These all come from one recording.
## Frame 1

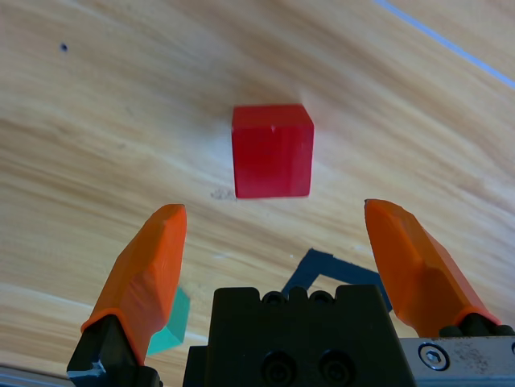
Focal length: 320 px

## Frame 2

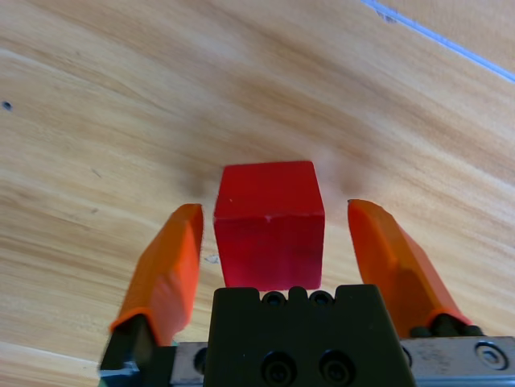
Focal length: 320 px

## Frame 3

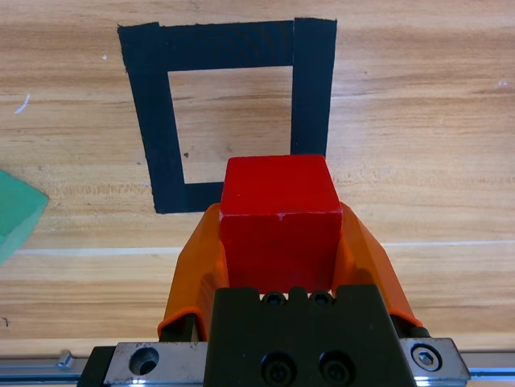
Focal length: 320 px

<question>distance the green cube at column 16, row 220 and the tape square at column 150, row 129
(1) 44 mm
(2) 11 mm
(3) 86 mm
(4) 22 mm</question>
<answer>3</answer>
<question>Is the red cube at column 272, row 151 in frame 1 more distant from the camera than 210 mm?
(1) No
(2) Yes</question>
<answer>1</answer>
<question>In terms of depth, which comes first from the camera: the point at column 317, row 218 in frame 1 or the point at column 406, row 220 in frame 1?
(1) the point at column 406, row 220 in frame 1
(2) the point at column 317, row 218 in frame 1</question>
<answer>1</answer>
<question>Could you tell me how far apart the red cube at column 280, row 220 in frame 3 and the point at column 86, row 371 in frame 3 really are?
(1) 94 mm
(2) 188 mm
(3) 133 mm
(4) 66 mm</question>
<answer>4</answer>
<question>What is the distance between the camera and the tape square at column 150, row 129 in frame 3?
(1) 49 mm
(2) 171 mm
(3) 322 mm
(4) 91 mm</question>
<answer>2</answer>
